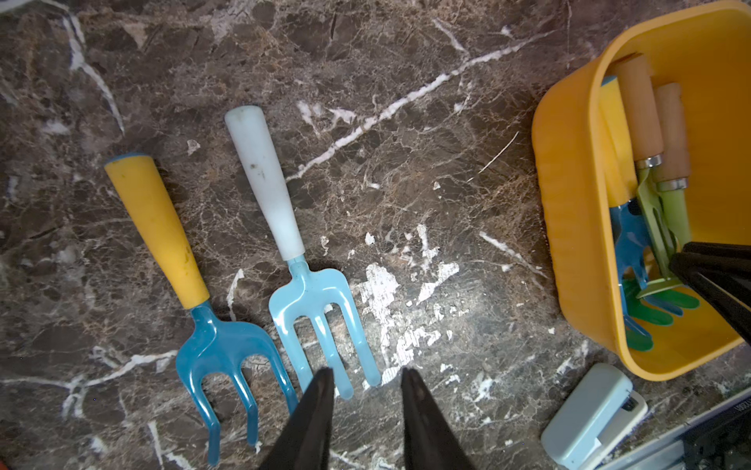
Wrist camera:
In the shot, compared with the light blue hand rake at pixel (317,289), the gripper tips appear lower.
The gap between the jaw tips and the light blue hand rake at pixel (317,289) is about 11.8 cm.
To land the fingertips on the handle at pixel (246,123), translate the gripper 7.8 cm left, 7.1 cm up and 12.2 cm forward.
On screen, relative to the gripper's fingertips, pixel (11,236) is higher.
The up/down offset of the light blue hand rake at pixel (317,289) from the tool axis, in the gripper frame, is 4.1 cm down.
